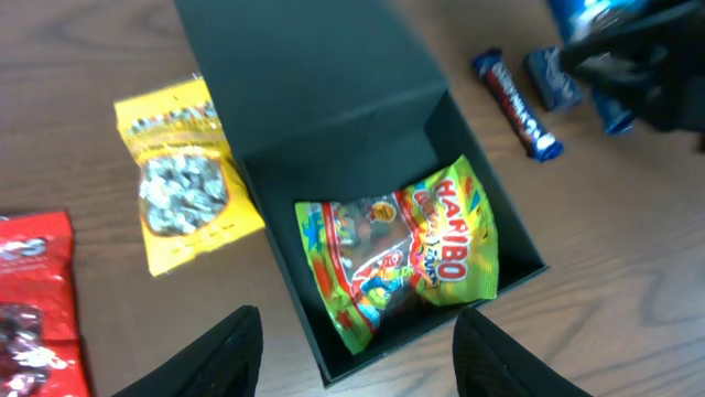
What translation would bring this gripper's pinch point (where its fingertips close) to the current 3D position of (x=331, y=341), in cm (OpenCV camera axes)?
(-1.9, 8.6, 20.7)

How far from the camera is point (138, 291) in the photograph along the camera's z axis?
0.314 m

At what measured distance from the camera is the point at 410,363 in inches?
13.01

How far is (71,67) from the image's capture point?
362 millimetres

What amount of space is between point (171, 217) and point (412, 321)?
0.743 feet

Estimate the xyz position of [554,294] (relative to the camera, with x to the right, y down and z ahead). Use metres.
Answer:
(0.208, 0.100, 0.370)

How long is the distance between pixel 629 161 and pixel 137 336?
0.562m

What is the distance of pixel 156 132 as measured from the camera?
31.9cm

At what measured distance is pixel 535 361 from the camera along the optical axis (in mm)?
65

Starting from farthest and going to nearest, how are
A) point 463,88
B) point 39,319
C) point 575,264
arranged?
point 463,88
point 575,264
point 39,319

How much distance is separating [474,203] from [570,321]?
17.4cm

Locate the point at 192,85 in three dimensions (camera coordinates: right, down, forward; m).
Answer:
(-0.158, -0.110, 0.345)

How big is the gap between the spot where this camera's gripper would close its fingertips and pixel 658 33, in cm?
20.5

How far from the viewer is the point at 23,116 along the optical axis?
341mm

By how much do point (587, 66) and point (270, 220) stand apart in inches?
10.81

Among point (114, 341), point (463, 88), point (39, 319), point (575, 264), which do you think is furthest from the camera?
point (463, 88)

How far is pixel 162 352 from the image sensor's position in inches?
11.95

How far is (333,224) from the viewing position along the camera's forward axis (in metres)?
0.334

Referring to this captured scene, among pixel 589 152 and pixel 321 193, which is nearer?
pixel 321 193

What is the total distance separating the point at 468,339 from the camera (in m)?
0.083

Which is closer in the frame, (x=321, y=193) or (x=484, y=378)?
(x=484, y=378)

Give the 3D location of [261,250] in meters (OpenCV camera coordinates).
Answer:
(-0.088, 0.049, 0.339)

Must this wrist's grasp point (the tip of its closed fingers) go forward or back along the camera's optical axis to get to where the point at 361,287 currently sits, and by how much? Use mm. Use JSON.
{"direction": "forward", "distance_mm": 207}

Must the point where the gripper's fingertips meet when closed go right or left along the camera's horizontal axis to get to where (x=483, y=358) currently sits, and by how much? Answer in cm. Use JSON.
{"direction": "right", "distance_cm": 2.8}

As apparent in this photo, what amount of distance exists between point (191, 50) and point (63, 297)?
0.881 feet

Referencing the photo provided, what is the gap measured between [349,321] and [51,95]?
14.34 inches
